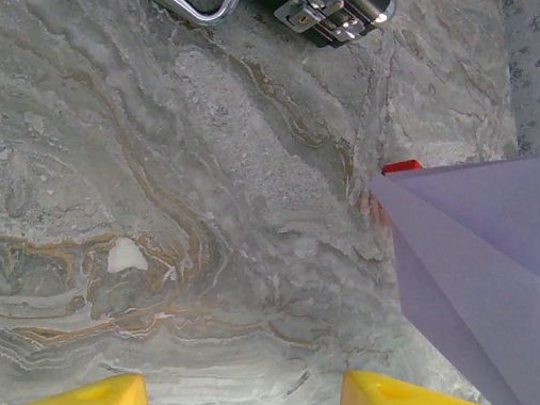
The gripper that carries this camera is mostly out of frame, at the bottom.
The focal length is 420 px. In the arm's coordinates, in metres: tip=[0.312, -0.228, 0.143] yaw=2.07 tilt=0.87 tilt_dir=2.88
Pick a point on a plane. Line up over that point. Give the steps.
Plane: pixel (488, 279)
Where the gripper would land: (68, 345)
Gap right in the picture ≈ 0.187 m
Gap up in the picture ≈ 0.030 m
Picture right, in the arm's axes = (cos(yaw), sin(yaw)) = (cos(2.07), sin(2.07)) = (-0.479, 0.878)
Picture up, in the arm's axes = (-sin(yaw), cos(yaw)) = (-0.878, -0.479)
Move = gap right * picture right + gap up * picture up = 0.187 * (-0.479, 0.878) + 0.030 * (-0.878, -0.479) = (-0.116, 0.150) m
New position = tip + move = (0.312, -0.228) + (-0.116, 0.150) = (0.196, -0.078) m
Length of the move = sqrt((-0.116)^2 + 0.150^2) = 0.190 m
Lined up before the move (within 0.02 m)? 0.190 >= 0.02, so no
